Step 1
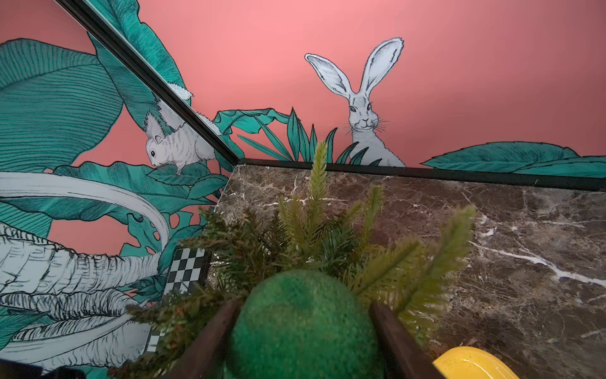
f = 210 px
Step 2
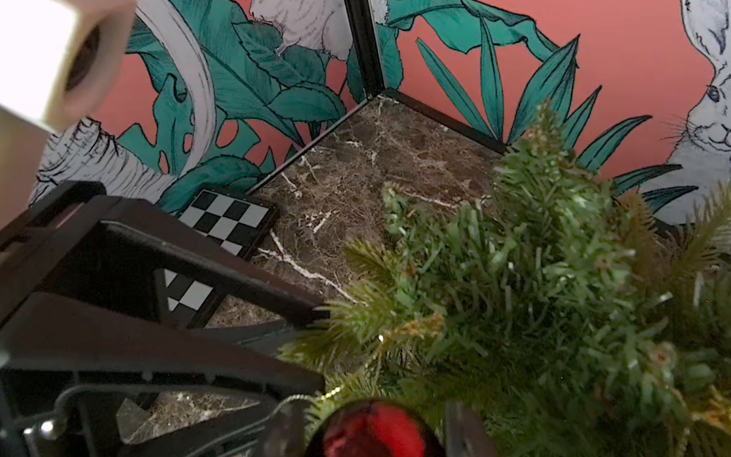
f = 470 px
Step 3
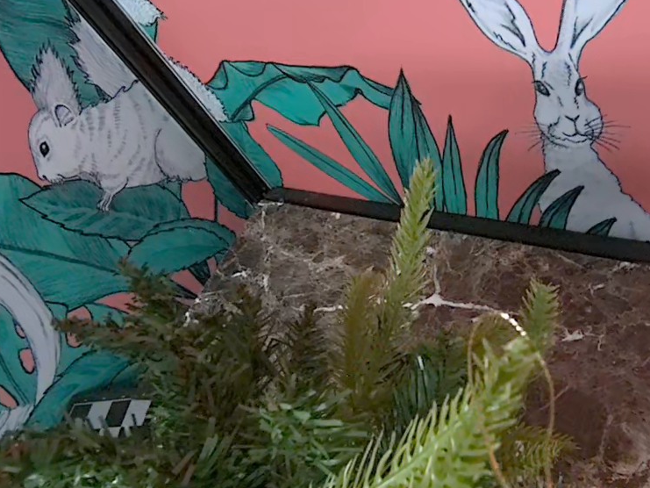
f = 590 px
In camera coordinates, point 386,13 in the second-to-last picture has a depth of seventy-four centimetres.
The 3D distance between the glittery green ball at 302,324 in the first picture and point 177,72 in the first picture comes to sixty-seven centimetres.
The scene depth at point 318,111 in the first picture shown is forty-nine centimetres.
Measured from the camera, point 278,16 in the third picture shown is sixty-three centimetres away.
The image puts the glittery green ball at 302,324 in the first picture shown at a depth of seven centimetres.
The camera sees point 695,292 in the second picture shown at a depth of seventeen centimetres.
